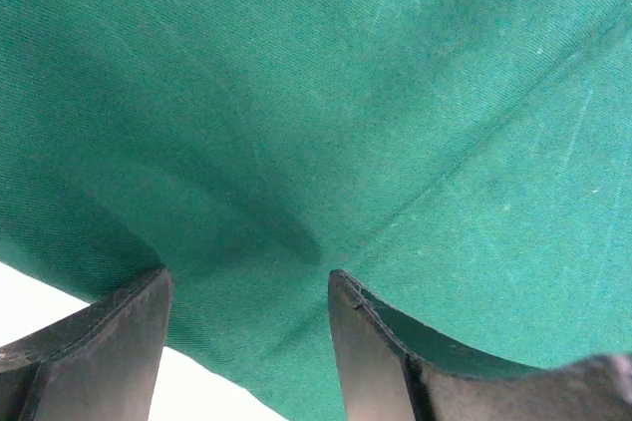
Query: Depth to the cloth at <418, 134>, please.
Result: Approx. 0.154 m.
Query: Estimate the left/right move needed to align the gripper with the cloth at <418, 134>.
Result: Right: 0.061 m.
